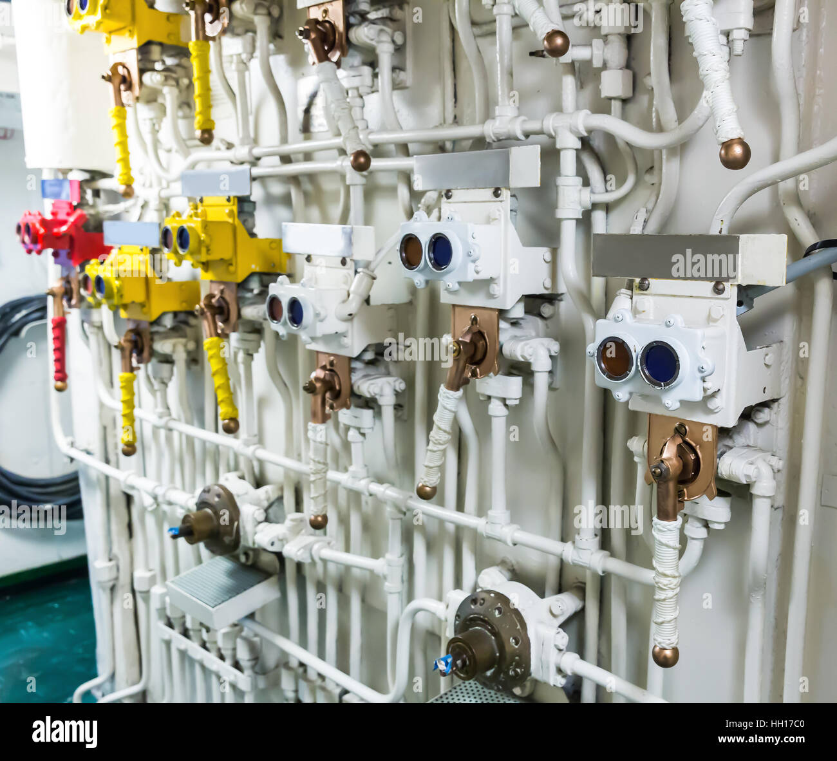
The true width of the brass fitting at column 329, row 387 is 0.2 ft.
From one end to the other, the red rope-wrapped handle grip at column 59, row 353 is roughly 0.4 ft.
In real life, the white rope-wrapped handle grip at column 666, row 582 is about 0.5 ft long.
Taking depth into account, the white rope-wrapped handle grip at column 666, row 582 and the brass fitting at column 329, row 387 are 1.8 ft apart.
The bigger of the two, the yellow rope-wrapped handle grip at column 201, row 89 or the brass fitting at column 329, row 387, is the yellow rope-wrapped handle grip.
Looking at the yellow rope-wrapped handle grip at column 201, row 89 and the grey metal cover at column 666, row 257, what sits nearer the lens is the grey metal cover.
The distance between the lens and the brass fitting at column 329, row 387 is 5.2 ft.
